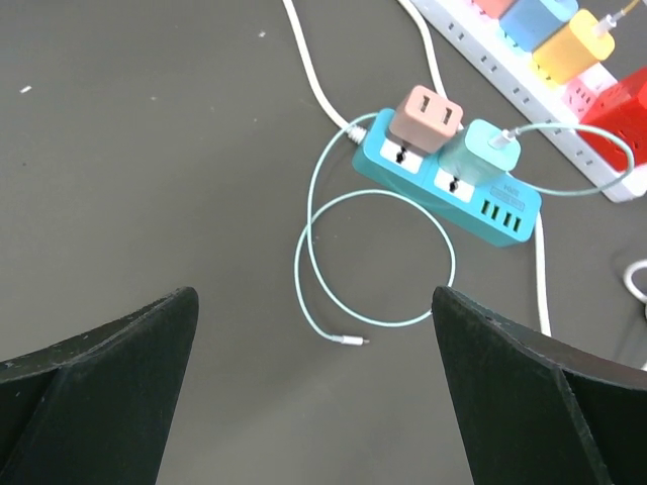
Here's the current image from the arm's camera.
### Would you agree or disagree that, from the camera's view, the pink plug at <427, 118> is not on the gripper's left?
agree

### Which side should I shove the teal strip from, right or left, so it slides out of the frame across the closer side edge?
left

### If someone wants to set a spoon beside the mint plug at <482, 152> on the same side as the gripper, which side, left or right, in the camera's view should they use?
left

### From the camera's view, to which side is the teal strip displaced from the gripper, left or right?
right

